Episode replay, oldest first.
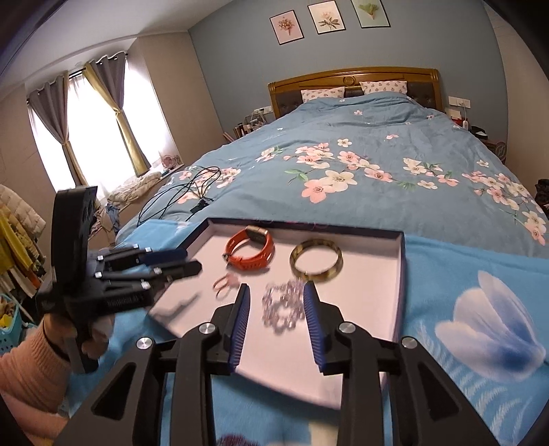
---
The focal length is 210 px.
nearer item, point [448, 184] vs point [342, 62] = point [448, 184]
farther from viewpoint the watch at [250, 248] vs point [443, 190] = point [443, 190]
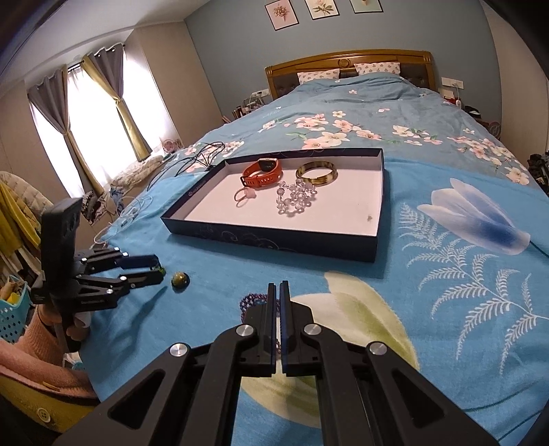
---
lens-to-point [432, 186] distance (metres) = 0.213
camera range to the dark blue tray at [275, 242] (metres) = 0.208
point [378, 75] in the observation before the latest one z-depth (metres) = 1.319
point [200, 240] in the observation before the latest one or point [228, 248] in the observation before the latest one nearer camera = point [228, 248] in the observation before the latest one
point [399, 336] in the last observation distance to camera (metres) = 0.117
